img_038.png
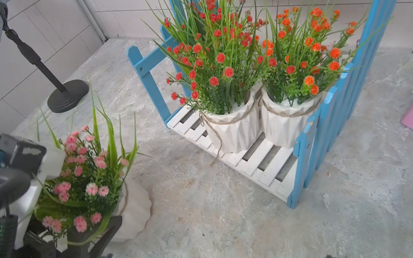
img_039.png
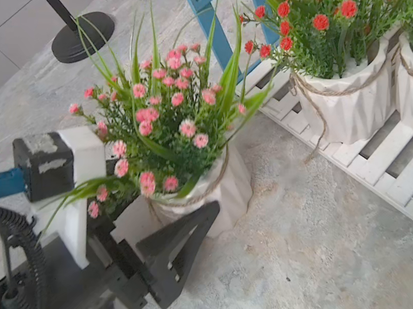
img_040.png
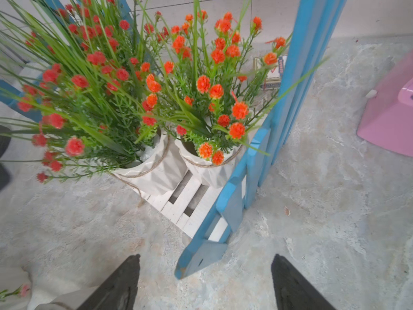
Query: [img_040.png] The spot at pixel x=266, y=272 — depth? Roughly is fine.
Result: 217 mm
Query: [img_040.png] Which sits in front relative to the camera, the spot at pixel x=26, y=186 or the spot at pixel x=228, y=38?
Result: the spot at pixel x=228, y=38
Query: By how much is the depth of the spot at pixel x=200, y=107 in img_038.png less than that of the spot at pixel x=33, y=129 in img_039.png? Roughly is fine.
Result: 296 mm
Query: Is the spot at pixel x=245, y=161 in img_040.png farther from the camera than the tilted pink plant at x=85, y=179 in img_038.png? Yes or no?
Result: no
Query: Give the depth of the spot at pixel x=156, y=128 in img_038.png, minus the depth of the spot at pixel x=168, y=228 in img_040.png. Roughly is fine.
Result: 220 mm
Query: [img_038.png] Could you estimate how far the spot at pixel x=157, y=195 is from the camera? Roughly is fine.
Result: 383 mm
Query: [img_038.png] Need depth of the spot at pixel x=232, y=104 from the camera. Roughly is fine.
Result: 318 mm
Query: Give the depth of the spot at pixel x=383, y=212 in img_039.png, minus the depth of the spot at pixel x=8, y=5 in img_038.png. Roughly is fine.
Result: -363 mm
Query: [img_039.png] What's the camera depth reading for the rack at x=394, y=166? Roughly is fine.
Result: 298 mm
